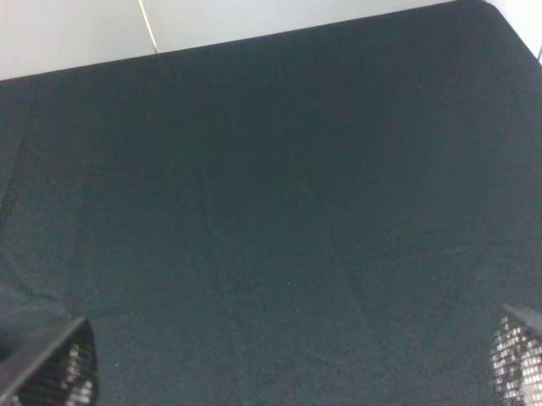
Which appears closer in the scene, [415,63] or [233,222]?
[233,222]

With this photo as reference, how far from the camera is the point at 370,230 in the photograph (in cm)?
43.6

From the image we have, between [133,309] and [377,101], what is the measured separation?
1.071 feet

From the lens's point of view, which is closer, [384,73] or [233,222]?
[233,222]

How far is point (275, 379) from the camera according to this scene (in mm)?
361

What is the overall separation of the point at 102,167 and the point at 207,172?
4.46 inches

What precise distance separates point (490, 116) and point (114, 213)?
0.378 metres

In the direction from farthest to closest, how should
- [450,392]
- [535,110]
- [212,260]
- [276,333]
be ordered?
1. [535,110]
2. [212,260]
3. [276,333]
4. [450,392]

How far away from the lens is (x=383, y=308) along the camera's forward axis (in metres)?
0.387

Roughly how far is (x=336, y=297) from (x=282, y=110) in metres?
0.238

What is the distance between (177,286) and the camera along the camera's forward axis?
0.422 m

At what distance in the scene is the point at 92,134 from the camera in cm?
56.4

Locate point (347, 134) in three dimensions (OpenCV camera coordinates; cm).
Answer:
(8.0, -7.4, 51.8)

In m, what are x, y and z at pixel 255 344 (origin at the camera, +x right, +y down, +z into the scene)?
(-0.010, 0.103, 0.380)

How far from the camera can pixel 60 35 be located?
609mm

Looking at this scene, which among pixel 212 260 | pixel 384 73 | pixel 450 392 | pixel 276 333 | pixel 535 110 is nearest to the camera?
pixel 450 392

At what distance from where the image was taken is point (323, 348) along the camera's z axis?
37.1cm

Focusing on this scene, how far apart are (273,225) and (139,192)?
0.141 metres

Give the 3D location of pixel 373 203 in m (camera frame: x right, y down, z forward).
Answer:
(0.093, -0.003, 0.455)

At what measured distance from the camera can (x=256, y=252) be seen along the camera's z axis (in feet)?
1.427

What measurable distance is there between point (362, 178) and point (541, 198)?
0.151m

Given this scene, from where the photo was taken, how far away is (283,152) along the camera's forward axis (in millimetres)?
512

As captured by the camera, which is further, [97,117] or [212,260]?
[97,117]
